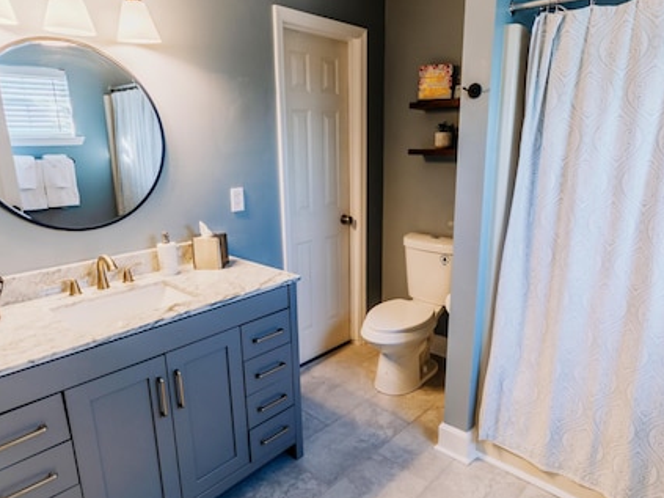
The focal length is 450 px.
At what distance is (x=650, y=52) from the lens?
4.58ft

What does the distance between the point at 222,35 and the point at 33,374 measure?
1589mm

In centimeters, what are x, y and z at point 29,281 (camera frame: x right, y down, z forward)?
(-109, 12, 164)

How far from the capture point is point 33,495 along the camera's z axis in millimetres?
1258

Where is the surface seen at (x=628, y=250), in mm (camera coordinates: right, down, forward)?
(990, 6, 1503)

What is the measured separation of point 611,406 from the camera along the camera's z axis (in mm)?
1619

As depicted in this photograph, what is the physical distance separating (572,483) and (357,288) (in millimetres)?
1663

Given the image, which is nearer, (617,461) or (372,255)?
(617,461)

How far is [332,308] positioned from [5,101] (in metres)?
2.05

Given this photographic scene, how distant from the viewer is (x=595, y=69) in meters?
1.50

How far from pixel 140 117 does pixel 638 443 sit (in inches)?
87.9

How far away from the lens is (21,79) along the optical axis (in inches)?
61.9

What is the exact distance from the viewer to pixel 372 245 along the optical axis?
3112 mm

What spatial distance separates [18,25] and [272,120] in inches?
43.4

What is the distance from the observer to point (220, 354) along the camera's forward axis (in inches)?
64.8

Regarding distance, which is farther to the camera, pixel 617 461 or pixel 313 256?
pixel 313 256

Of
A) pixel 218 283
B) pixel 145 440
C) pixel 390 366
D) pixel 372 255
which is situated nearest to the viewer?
pixel 145 440

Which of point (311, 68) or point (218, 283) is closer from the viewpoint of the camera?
point (218, 283)

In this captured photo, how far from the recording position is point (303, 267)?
277 cm

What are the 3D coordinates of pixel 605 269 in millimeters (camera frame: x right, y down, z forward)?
(947, 72, 1561)

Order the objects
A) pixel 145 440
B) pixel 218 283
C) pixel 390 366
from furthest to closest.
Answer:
pixel 390 366, pixel 218 283, pixel 145 440

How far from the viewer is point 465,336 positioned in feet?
6.27

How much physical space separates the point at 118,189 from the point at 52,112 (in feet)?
1.14
